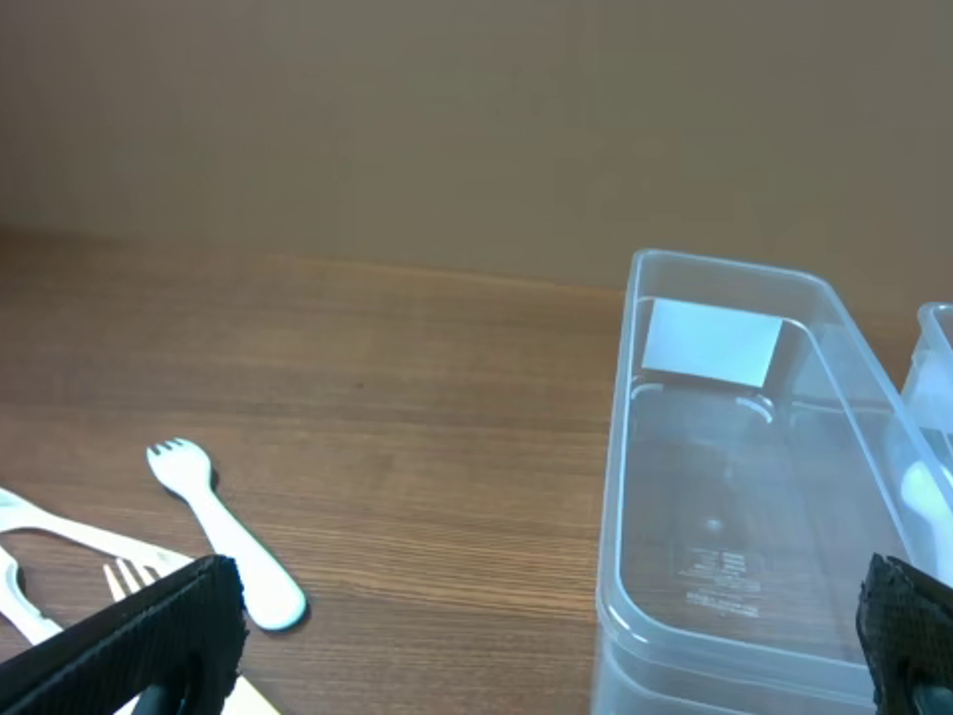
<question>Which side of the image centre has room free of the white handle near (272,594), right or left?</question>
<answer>right</answer>
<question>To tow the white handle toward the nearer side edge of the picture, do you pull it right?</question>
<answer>no</answer>
